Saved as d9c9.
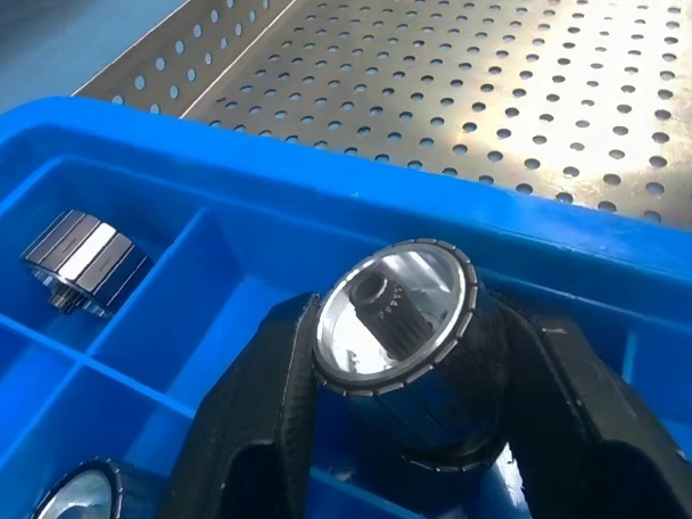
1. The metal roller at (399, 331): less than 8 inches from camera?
Yes.
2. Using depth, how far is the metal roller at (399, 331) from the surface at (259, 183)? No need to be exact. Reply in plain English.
The distance is about 2 inches.
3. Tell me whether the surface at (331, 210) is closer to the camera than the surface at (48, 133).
Yes.
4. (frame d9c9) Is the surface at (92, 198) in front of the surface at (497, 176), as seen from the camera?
Yes.
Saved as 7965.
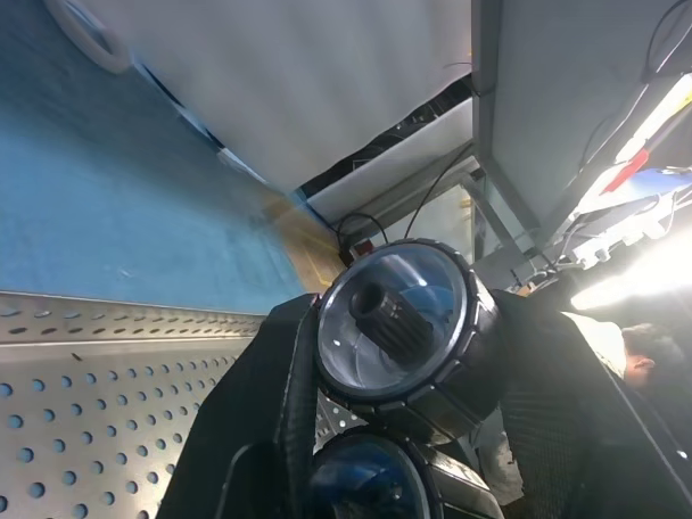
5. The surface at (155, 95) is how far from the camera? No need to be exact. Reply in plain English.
Roughly 21 inches.
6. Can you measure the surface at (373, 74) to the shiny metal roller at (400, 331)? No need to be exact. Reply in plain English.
Just about 26 inches.
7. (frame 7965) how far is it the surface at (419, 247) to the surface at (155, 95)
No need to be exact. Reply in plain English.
They're about 22 inches apart.
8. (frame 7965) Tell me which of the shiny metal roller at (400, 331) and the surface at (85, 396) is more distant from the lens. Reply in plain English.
The surface at (85, 396).
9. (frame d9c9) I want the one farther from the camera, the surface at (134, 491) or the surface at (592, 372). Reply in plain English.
My answer is the surface at (134, 491).
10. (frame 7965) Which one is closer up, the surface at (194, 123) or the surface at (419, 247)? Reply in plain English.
The surface at (419, 247) is nearer.
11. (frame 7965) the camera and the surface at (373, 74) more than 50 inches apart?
No.
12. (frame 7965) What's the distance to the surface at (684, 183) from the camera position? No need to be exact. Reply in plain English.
It's 34 inches away.
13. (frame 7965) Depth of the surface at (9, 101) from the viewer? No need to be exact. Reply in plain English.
I'd say 11 inches.
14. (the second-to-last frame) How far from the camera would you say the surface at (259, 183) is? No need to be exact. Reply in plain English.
Close to 4 inches.
